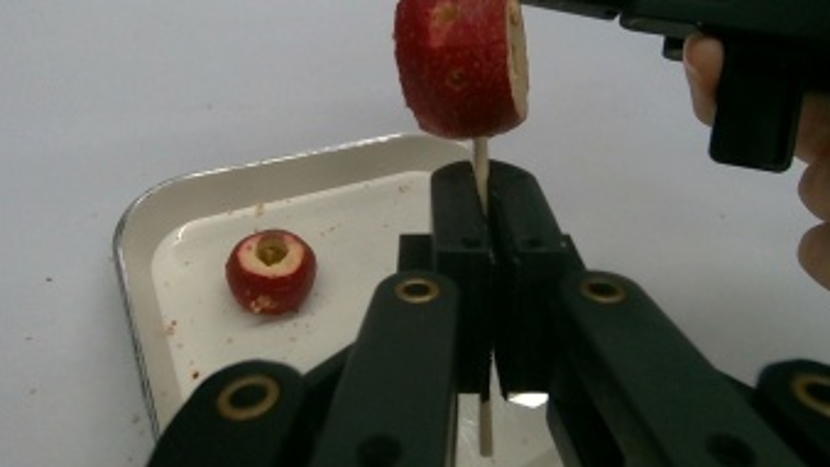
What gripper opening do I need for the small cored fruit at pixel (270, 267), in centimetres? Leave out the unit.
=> 2.8
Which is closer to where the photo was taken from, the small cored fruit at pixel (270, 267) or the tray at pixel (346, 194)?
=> small cored fruit
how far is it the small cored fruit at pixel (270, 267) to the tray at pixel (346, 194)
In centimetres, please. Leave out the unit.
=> 6.4
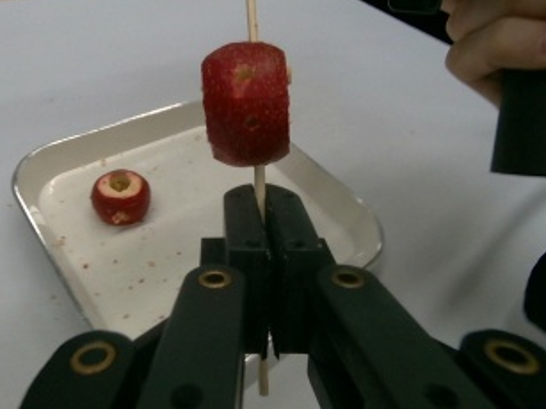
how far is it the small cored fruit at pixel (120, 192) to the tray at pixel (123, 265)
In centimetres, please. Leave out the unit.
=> 3.5
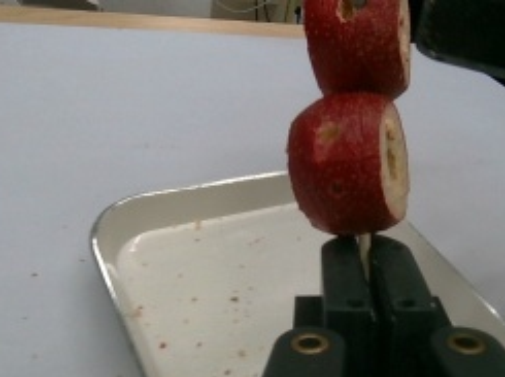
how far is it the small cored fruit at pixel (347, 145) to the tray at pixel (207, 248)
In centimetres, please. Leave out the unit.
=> 14.0
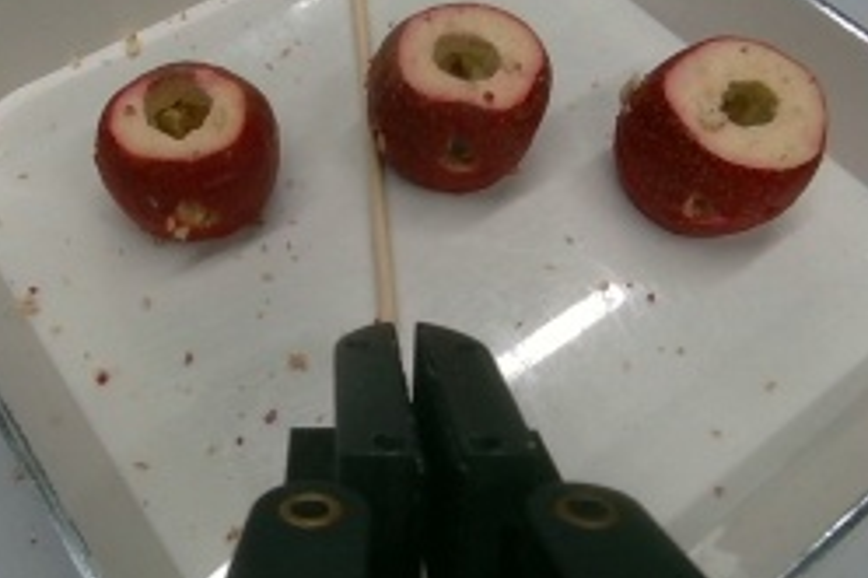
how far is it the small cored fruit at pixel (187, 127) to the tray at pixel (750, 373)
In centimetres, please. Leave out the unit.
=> 9.8
